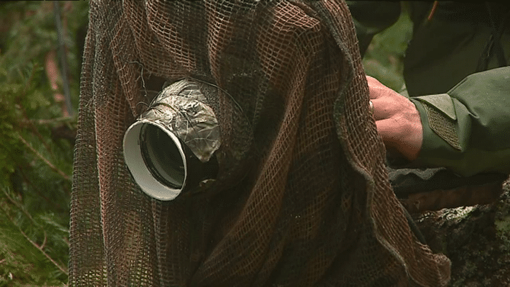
How far away does the camera lens @ (162,156) sit from the point where this was shot? Reply in plain English.
Looks like 1.55 m.
Distance from the jacket cuff @ (437,130) to the camera lens @ (162,156)? Reply in plain English.
Looks like 0.39 m.
